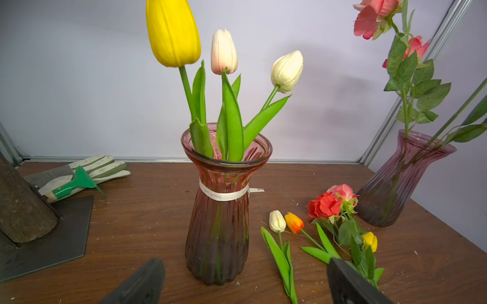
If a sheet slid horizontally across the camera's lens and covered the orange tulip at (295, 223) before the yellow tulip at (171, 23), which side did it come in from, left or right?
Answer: right
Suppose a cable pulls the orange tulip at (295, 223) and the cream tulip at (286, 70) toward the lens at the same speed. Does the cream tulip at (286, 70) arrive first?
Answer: yes
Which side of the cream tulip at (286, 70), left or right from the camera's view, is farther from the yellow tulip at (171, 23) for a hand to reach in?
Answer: right
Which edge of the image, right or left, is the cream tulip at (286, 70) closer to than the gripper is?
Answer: right
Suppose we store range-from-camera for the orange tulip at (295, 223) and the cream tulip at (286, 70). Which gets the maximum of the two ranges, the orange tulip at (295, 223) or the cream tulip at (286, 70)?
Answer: the orange tulip
